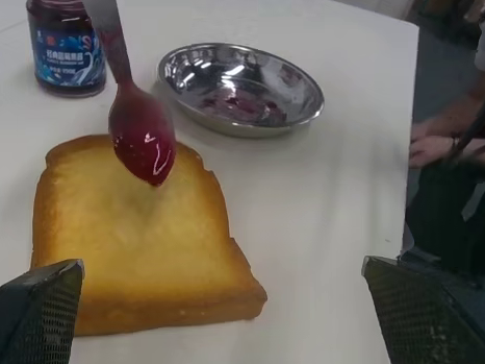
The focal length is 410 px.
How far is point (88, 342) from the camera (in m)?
0.191
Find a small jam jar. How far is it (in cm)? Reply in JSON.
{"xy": [64, 41], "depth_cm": 28.6}
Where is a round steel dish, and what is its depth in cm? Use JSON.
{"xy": [241, 87], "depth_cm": 36.1}
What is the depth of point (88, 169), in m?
0.236
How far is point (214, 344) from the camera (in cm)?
20.0
